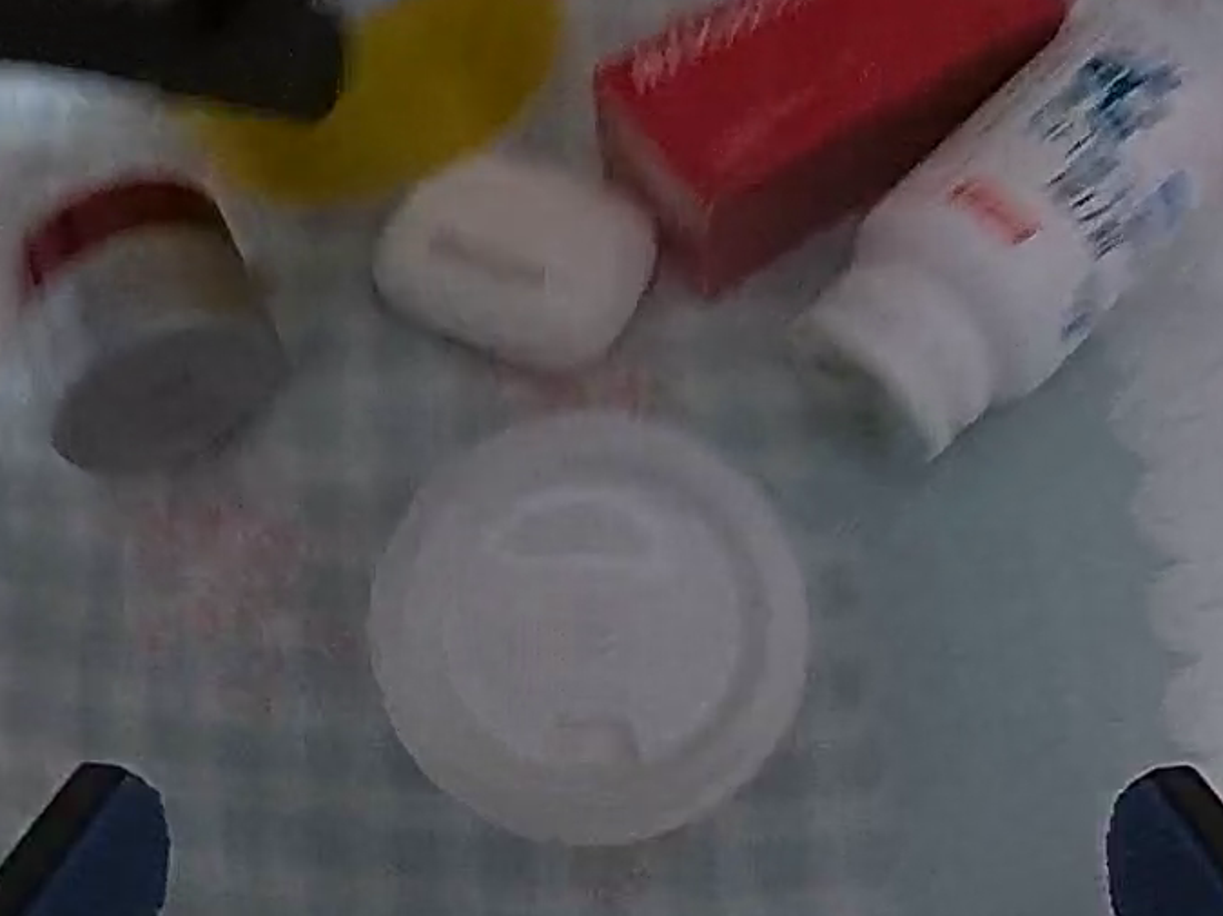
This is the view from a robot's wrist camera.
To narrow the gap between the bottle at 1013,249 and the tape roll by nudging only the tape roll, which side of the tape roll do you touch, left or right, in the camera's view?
Left.
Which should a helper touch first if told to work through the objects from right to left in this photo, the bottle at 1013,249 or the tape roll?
The bottle.
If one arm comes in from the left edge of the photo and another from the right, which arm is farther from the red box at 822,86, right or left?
Left.
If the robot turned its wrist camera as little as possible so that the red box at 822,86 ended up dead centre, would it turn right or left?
Right.
